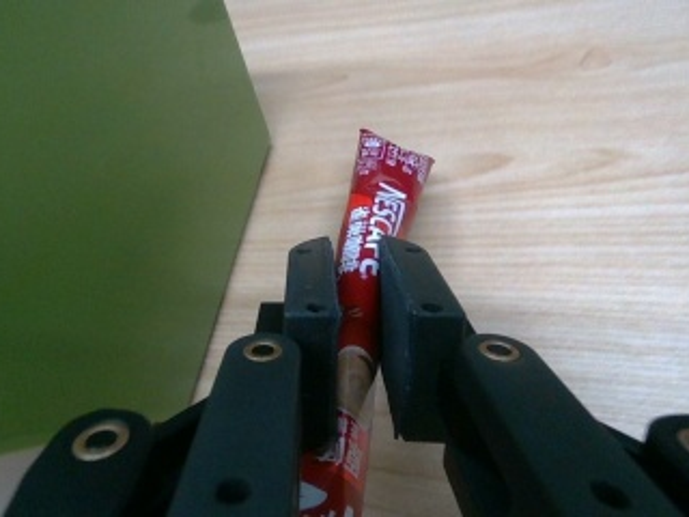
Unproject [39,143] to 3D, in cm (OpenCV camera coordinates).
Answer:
(-5.4, -2.0, 7.8)

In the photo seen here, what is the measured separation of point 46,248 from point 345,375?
6.0cm

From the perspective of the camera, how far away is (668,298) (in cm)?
13.3

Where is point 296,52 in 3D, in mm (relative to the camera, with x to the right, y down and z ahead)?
(-26, -109, 247)

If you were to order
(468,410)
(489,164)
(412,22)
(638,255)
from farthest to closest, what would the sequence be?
1. (412,22)
2. (489,164)
3. (638,255)
4. (468,410)

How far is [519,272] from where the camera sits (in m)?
0.14

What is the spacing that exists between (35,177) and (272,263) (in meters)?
0.09

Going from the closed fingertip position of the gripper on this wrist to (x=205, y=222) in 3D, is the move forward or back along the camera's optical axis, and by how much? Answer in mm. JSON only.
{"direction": "forward", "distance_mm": 28}

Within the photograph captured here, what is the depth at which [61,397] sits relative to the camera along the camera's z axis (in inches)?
3.33

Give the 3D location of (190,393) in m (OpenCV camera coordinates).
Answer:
(-0.045, 0.039, 0.133)

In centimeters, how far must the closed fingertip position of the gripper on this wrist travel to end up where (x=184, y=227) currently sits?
4.9

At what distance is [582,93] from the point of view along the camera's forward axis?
0.619 feet

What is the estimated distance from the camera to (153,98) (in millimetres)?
112

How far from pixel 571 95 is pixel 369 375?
155 millimetres

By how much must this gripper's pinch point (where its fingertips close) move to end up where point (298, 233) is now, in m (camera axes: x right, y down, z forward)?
(-0.017, -0.015, 0.055)

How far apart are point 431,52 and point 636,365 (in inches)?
6.41

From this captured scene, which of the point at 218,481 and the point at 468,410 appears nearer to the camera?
the point at 218,481

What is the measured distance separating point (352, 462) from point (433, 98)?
0.537 feet

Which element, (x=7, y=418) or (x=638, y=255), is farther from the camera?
(x=638, y=255)

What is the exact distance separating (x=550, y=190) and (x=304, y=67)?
13.8cm

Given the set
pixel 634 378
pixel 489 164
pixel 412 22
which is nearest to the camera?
pixel 634 378

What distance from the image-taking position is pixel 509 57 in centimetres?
21.1

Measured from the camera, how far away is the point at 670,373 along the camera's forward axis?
0.12 m

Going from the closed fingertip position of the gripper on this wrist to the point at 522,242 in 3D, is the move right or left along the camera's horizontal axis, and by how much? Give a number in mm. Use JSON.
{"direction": "right", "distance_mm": 55}

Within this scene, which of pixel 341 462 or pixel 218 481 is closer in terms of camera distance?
pixel 218 481

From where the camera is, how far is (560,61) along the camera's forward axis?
0.20 metres

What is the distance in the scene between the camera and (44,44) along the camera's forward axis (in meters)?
0.08
